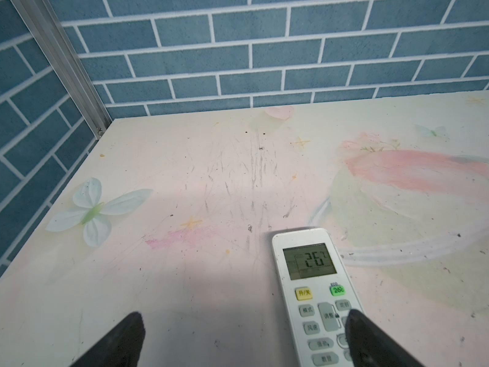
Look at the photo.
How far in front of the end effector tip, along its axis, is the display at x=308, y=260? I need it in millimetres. 74
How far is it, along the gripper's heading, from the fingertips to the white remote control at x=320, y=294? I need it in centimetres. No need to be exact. 5
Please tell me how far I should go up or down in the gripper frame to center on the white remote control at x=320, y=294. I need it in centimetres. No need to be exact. down 4
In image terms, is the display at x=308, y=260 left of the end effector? No.
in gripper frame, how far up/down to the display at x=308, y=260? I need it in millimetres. down 34
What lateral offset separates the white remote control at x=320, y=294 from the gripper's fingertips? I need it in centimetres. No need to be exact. right 6
